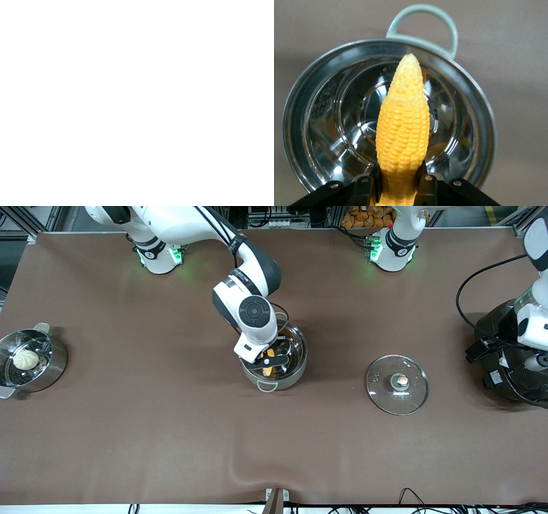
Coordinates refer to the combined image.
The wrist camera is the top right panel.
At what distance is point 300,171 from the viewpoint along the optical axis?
191 mm

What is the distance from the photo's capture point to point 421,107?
0.410 feet

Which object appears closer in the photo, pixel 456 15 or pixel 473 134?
pixel 473 134

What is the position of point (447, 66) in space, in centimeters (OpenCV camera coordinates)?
(3.4, -3.5, 15.9)

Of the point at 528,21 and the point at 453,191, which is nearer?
the point at 453,191

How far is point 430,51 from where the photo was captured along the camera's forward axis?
153 mm

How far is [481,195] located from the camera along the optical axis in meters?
0.10

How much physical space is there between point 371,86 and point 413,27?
4.66 inches

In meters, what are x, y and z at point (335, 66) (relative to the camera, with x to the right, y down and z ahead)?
(-0.078, -0.037, 0.166)

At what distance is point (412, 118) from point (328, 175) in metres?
0.16

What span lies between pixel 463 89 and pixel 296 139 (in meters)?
0.20

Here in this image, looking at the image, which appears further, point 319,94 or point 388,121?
point 319,94

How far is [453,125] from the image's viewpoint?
24.5 cm

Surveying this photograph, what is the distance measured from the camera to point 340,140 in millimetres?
267

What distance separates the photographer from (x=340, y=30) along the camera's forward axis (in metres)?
0.28

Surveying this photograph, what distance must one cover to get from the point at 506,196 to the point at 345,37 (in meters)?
0.45

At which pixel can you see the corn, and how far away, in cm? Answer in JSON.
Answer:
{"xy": [402, 128], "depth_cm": 12.1}

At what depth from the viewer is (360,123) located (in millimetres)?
286
